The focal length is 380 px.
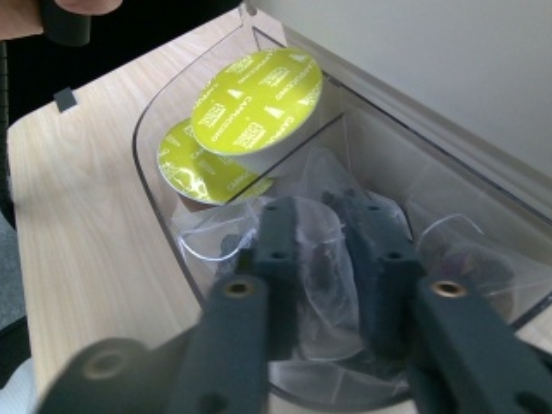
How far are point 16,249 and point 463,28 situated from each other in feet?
5.068

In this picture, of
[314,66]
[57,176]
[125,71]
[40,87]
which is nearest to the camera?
[314,66]

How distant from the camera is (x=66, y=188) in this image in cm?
32.9

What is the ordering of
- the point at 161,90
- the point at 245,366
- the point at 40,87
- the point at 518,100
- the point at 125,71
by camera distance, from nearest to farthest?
the point at 245,366 → the point at 518,100 → the point at 161,90 → the point at 125,71 → the point at 40,87

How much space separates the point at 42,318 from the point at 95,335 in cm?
4.7

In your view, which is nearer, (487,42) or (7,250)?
(487,42)

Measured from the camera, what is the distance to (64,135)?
0.385 m

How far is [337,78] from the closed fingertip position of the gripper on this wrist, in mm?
59

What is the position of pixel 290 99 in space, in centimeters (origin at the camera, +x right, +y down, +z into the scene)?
(0.5, -3.8, 13.3)

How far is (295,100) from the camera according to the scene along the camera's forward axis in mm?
132

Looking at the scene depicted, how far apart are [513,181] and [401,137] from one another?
0.137 ft

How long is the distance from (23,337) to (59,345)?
0.808 ft

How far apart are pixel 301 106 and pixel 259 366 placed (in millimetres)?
97

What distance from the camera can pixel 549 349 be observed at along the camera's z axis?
166mm

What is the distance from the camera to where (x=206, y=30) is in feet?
1.507

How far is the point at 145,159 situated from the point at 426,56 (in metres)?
0.280

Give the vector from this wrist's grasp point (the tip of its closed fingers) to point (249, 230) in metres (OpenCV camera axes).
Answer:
(-0.020, 0.001, 0.003)

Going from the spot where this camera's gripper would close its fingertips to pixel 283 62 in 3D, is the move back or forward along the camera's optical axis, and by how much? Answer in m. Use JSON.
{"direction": "forward", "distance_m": 0.033}

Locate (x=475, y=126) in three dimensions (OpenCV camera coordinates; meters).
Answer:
(0.048, -0.019, 0.088)

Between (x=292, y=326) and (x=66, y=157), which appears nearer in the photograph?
(x=292, y=326)

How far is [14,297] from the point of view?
1.163 metres

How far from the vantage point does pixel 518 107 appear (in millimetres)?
76

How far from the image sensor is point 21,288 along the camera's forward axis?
46.46 inches

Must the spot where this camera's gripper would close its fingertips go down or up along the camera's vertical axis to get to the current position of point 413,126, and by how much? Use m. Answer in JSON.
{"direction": "up", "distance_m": 0.031}

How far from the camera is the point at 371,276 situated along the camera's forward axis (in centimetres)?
7.8

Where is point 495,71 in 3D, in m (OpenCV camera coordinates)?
(0.047, -0.029, 0.077)

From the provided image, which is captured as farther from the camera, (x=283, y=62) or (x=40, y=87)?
(x=40, y=87)
